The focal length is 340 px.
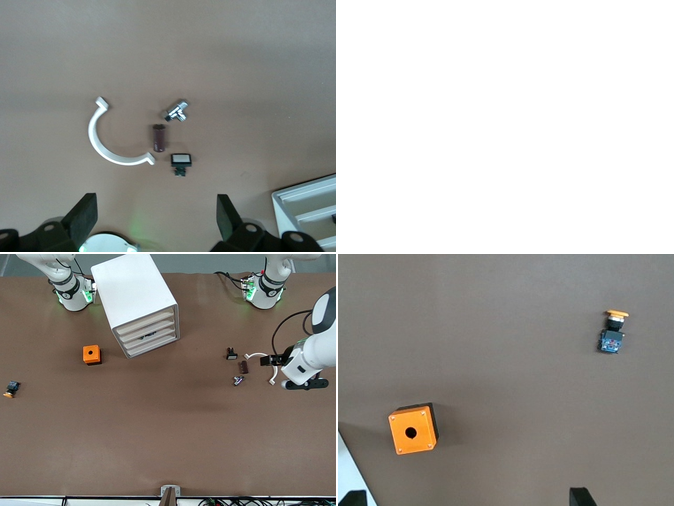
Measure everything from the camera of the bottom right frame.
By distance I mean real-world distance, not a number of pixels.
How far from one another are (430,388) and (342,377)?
180mm

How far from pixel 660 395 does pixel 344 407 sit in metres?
0.637

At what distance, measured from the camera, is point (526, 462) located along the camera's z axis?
0.713 m

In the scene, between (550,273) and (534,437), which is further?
(534,437)

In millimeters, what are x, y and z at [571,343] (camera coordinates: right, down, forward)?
(127, -71, 670)

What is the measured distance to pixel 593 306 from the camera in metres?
0.657

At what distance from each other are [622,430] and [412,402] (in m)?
0.428

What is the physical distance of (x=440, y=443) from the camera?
0.704 metres

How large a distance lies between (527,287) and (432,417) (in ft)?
1.032

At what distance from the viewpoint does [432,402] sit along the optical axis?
68.9 cm

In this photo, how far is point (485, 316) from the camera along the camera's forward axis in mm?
659

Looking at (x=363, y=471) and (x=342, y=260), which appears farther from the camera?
(x=363, y=471)

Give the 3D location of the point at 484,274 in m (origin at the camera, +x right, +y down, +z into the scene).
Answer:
(-0.042, -0.200, 0.644)

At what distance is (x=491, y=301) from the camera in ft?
2.144

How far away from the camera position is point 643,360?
67.6 cm

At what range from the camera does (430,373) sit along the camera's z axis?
26.69 inches

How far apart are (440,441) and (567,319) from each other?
35.5cm

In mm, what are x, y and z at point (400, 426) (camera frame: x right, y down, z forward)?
(-197, 87, 631)

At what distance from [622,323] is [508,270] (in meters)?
0.235

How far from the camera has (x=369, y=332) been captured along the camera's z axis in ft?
2.172

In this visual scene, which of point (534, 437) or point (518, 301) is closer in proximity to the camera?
point (518, 301)
